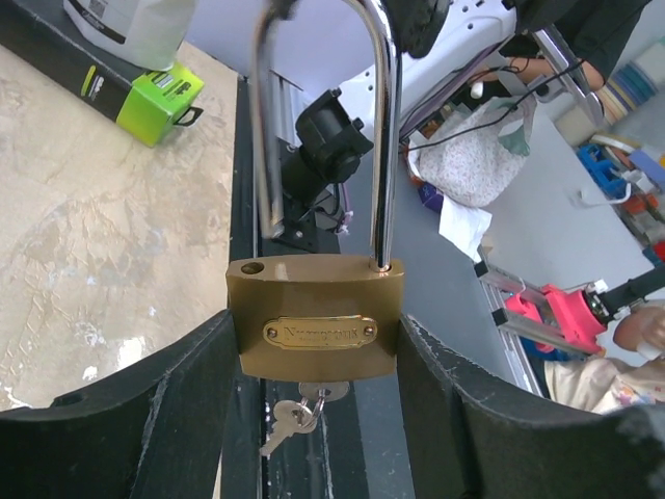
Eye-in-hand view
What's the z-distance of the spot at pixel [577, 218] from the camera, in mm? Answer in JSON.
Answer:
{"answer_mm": 2355}
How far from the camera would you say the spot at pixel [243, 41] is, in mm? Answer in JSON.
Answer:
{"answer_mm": 678}
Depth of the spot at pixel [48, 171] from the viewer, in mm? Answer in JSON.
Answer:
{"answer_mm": 357}
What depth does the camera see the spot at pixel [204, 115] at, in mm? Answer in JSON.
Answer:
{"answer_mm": 547}
